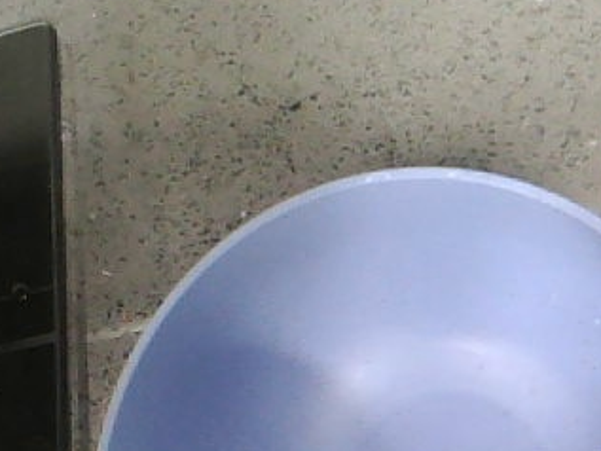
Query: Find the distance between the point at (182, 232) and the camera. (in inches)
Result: 13.1 inches from the camera.
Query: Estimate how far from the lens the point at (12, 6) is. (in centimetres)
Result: Estimated at 39.9 centimetres.
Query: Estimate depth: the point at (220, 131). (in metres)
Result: Depth: 0.344 metres.
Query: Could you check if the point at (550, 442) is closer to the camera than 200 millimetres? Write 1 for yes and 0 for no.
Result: 0
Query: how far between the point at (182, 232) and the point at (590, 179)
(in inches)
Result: Best guess: 5.6 inches.
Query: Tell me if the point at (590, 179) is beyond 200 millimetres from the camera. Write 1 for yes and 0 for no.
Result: 1
